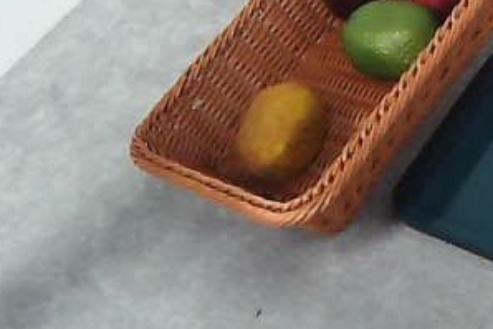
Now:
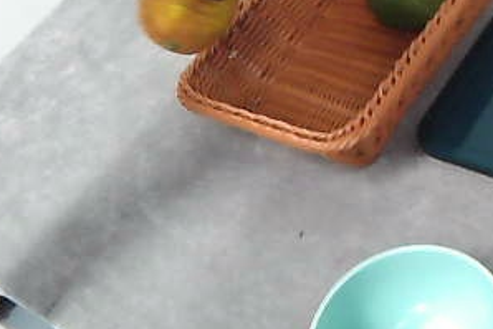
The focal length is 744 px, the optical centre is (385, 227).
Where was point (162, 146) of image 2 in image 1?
[122, 203]
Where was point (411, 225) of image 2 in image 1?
[379, 308]
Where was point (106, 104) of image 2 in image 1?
[70, 155]
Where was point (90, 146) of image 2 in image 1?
[48, 201]
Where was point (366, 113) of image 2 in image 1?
[327, 179]
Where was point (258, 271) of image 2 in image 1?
out of view
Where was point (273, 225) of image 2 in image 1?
[229, 301]
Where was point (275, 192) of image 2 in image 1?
[234, 262]
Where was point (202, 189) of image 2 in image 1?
[158, 255]
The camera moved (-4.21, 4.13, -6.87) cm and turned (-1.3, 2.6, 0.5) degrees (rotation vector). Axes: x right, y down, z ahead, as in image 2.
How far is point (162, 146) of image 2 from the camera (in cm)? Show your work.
In image 1: (122, 203)
Lens distortion: small
With the camera's turn undone = (122, 203) rotated by (1.3, -2.6, -0.5) degrees = (83, 188)
Shift in x = 83 − 162 = -79 px
Pixels from centre = 83 − 385 = -302 px
Depth = (focal length × move right − pixels from centre × move ahead) / shift = (744 × (-4.21) − (-302) × (-6.87)) / (-79) = (-3132.24 − 2074.74) / (-79) = -5206.98 / (-79) = 65.9 cm
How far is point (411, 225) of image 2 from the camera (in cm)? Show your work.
In image 1: (379, 308)
Lens distortion: small
With the camera's turn undone = (379, 308) rotated by (1.3, -2.6, -0.5) degrees = (346, 291)
Shift in y = 291 − 225 = 66 px
Pixels from centre = 291 − 227 = 64 px
Depth = (focal length × move down − pixels from centre × move ahead) / shift = (744 × 4.13 − 64 × (-6.87)) / 66 = (3072.72 − (-439.68)) / 66 = 3512.4 / 66 = 53.2 cm
